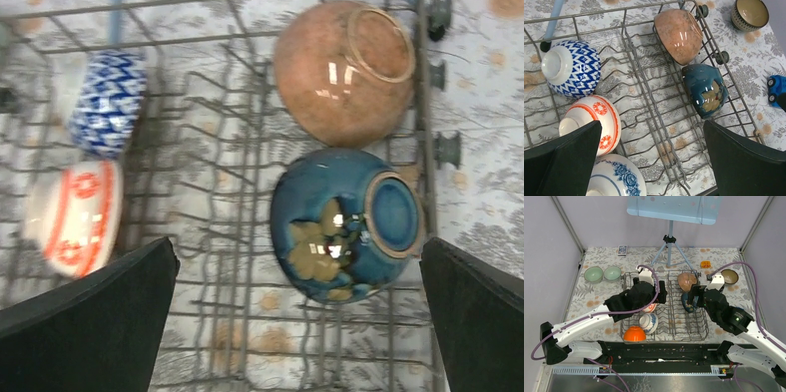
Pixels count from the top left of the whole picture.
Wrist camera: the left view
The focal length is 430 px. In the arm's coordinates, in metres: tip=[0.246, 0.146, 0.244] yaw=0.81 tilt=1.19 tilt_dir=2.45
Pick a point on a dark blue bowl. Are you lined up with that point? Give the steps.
Dark blue bowl: pixel (341, 226)
Going straight down, the gripper lands at: (341, 289)
Offset right in the image ≈ 0.004 m
Offset up in the image ≈ 0.039 m
Image right, in the arm's axes = (cos(yaw), sin(yaw)) = (cos(0.81), sin(0.81)) = (0.689, 0.724)
Image up, in the arm's axes = (-sin(yaw), cos(yaw)) = (-0.724, 0.689)
Move = offset right * image right + offset up * image up = 0.004 * (0.689, 0.724) + 0.039 * (-0.724, 0.689) = (-0.025, 0.030) m
Goal = tip + move = (0.246, 0.146) + (-0.025, 0.030) = (0.221, 0.176) m
Length of the move = sqrt((-0.025)^2 + 0.030^2) = 0.039 m
Lined up (within 0.02 m)? 0.039 >= 0.02, so no
